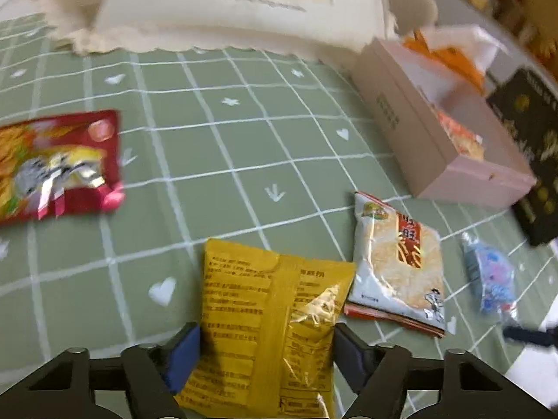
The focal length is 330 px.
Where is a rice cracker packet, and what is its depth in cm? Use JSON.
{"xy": [271, 309], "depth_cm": 13.3}
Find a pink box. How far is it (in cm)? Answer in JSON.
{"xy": [397, 81], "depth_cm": 28.4}
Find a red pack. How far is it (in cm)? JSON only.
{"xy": [34, 169], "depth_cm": 16.2}
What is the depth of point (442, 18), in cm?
93.2
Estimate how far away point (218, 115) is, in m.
0.250
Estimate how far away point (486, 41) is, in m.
0.321
